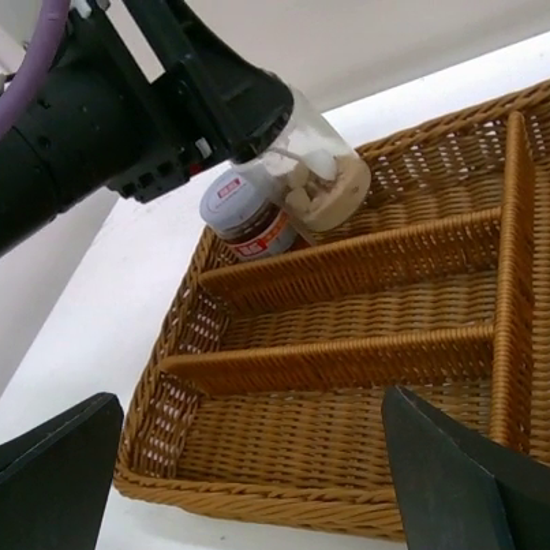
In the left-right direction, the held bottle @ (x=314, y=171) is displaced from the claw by 0.037 meters to the right.
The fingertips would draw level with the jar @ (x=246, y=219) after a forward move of 0.247 meters.
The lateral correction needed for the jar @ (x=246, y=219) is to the left.
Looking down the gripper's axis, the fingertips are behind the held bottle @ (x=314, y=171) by 0.233 meters.
